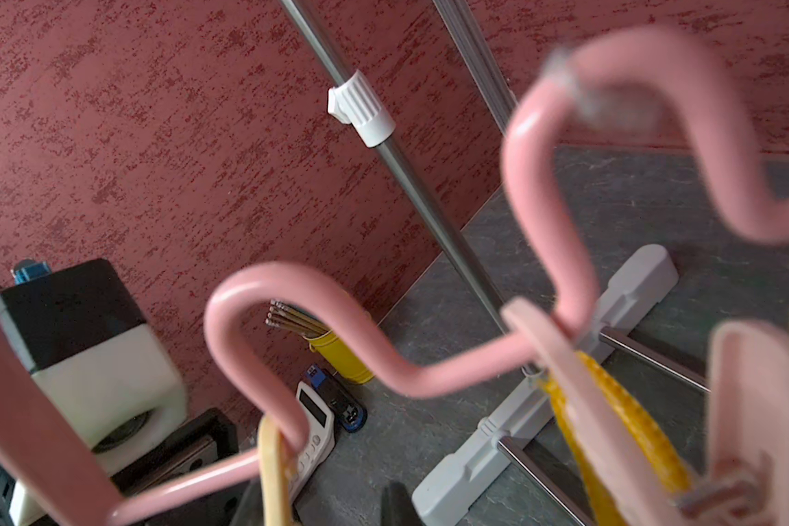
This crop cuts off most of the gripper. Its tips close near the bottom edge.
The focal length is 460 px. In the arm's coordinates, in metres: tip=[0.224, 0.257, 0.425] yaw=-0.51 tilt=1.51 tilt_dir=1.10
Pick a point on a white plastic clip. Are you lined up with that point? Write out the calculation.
White plastic clip: at (353, 101)
Going straight down, the gripper lands at: (332, 514)
Offset right in the image: about 0.016 m
Offset up in the image: about 0.302 m
Image right, in the arm's axes = (cos(yaw), sin(yaw)) = (cos(-0.51), sin(-0.51)) = (0.873, -0.488)
Image up, in the arm's axes = (-sin(yaw), cos(yaw)) = (0.488, 0.873)
Move = offset right * image right + offset up * image up = 0.016 * (0.873, -0.488) + 0.302 * (0.488, 0.873) = (0.161, 0.256) m
New position = tip + move = (0.224, 0.257) + (0.161, 0.256) = (0.385, 0.513) m
Distance to move = sqrt(0.161^2 + 0.256^2) = 0.302 m
Lined up (within 0.02 m)? 0.302 >= 0.02, so no
